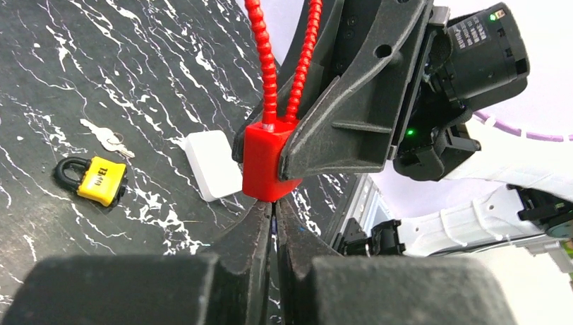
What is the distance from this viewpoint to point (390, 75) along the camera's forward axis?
168 millimetres

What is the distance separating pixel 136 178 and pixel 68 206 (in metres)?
0.08

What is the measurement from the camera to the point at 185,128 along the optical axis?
47.1 cm

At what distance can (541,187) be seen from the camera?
343 millimetres

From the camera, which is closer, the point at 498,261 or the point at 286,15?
the point at 286,15

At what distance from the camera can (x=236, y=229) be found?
0.320ft

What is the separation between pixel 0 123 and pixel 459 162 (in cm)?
46.0

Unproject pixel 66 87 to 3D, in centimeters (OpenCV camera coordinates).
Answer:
(-26.9, -9.2, 36.2)

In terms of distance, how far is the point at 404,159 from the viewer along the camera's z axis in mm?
284

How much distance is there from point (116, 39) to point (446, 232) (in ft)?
1.95

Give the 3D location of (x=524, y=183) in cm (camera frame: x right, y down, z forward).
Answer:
(25.9, 2.3, 33.6)

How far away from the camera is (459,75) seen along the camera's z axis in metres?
0.22

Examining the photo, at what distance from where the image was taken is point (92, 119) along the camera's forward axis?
0.37 m

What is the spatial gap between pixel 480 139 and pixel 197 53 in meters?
0.47

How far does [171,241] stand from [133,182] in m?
0.09

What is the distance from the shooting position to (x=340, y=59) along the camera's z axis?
0.616ft

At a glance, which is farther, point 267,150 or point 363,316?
point 267,150

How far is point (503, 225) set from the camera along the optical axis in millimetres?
445

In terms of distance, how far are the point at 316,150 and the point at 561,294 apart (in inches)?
120.94

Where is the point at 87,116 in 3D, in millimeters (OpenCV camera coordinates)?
(-246, -57, 367)

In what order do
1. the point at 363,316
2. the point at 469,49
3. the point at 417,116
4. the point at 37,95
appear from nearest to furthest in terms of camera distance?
the point at 363,316 < the point at 469,49 < the point at 417,116 < the point at 37,95

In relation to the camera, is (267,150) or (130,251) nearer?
(267,150)

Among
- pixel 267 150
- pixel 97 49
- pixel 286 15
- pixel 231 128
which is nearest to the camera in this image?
pixel 267 150
